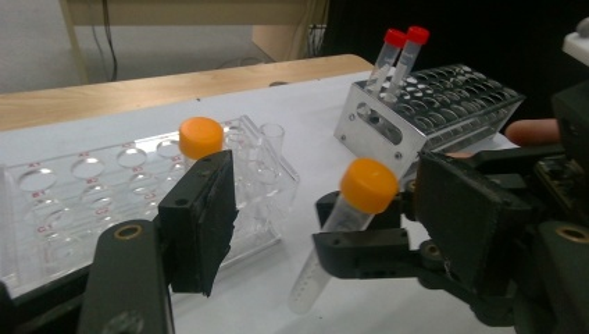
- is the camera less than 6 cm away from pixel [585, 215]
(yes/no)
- no
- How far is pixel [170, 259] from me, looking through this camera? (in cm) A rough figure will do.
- It's 7 cm away.
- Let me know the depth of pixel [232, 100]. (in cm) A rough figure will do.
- Its depth is about 39 cm.
